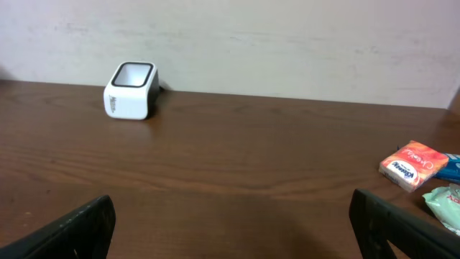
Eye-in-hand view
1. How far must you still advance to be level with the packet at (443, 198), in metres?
0.154 m.
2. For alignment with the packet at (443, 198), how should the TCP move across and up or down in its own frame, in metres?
0.265 m to the right, then 0.126 m down.
